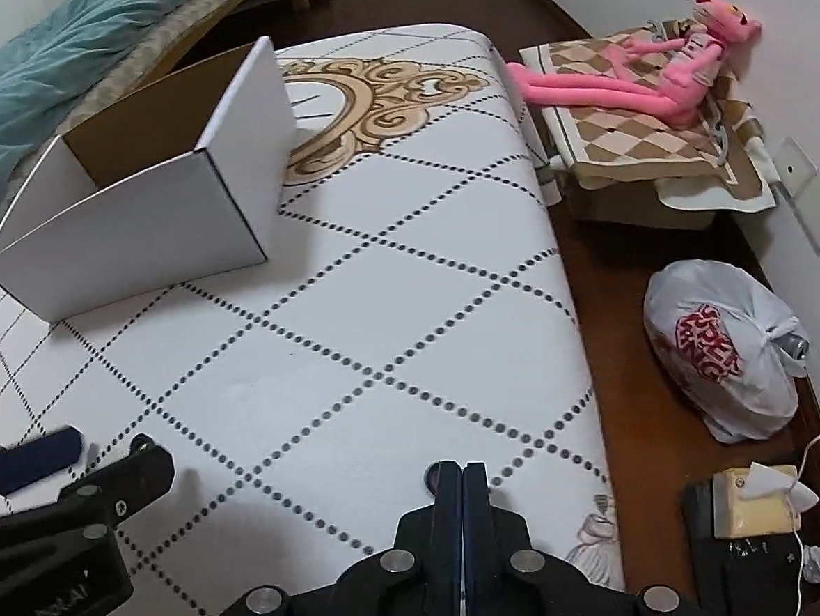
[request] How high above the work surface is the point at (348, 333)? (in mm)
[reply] About 0 millimeters
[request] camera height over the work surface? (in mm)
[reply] About 145 millimeters
